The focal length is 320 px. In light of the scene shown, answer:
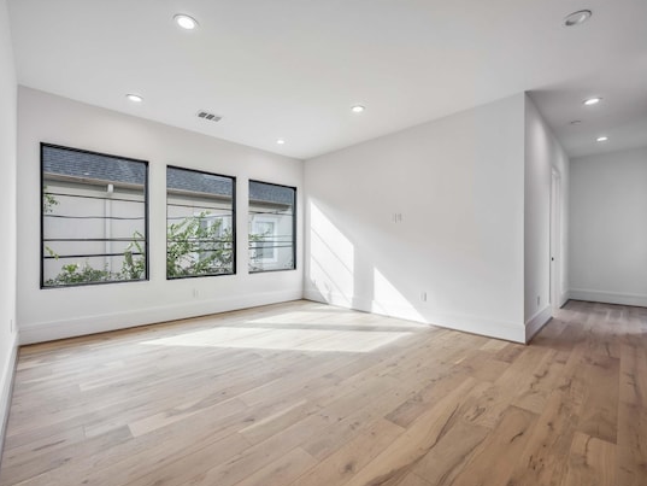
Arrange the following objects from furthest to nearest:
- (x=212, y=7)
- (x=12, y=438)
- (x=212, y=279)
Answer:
(x=212, y=279)
(x=212, y=7)
(x=12, y=438)

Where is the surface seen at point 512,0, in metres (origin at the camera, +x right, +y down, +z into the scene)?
(1.32, -1.68, 2.25)

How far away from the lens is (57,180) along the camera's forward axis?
4886 millimetres

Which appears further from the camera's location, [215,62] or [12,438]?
[215,62]

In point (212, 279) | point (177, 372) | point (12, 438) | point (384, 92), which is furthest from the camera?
point (212, 279)

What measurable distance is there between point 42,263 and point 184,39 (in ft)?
9.57

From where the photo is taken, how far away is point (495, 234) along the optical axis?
377 cm

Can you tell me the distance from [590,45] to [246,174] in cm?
452

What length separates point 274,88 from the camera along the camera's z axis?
11.5 feet

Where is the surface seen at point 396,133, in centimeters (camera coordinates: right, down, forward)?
(110, -164, 480)

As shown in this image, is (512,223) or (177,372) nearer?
(177,372)

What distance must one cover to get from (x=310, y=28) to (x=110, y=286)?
12.2 feet

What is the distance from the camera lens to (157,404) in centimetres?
221

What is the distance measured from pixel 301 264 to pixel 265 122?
2.89 meters

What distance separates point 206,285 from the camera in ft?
16.1

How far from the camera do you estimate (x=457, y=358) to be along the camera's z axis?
3.11 m

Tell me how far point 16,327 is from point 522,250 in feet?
18.1

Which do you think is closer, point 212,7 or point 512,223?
point 212,7

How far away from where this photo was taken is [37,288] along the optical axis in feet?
11.4

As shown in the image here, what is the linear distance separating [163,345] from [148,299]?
1120 mm

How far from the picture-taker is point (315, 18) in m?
2.42

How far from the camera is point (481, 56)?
9.49 ft

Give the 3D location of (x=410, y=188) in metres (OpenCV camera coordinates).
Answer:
(1.26, -0.78, 4.64)
